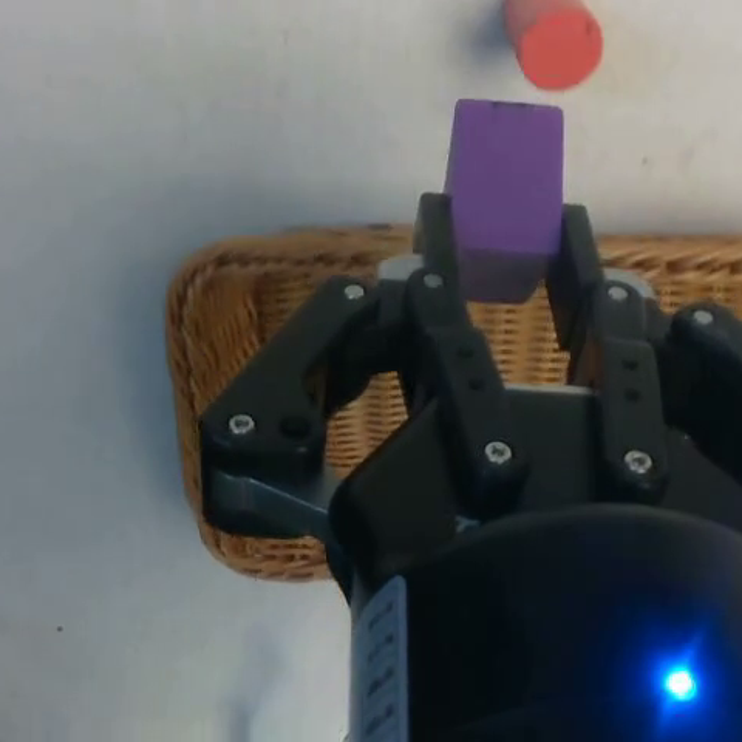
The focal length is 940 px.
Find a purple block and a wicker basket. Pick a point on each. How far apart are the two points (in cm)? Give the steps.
Purple block: at (506, 153), depth: about 22.5 cm
Wicker basket: at (237, 289), depth: about 41.5 cm
Difference across the image: about 9.1 cm
Depth difference = 41.5 - 22.5 = 19.0 cm
Total distance = sqrt(difference across the image^2 + depth difference^2) = sqrt(9.1^2 + 19.0^2) = 21.1 cm
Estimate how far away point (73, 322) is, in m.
0.462
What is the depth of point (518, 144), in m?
0.226
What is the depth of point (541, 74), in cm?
33.1
